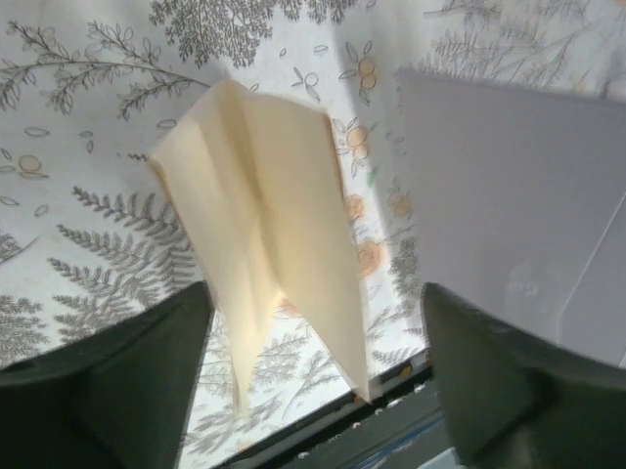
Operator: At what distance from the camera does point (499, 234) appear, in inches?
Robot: 7.6
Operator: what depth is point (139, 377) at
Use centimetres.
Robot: 9.4
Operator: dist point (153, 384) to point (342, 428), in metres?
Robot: 0.286
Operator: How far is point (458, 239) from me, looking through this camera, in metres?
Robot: 0.218
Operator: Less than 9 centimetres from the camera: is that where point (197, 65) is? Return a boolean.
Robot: False
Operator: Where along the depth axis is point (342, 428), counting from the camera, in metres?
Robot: 0.349
